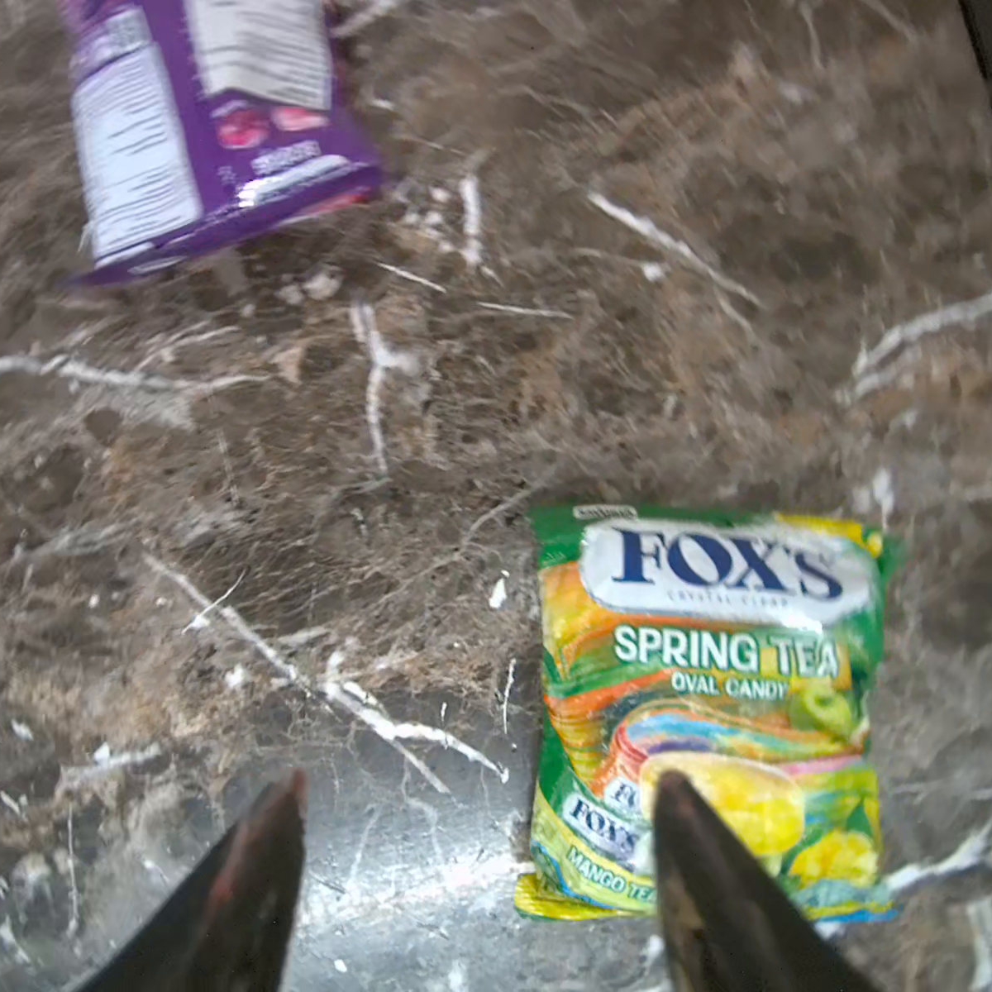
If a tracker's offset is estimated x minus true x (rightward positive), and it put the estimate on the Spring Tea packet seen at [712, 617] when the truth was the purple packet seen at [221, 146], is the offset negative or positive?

positive

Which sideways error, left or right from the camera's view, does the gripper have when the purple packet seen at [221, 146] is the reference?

right

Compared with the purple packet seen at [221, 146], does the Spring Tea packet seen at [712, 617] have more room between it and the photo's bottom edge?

no

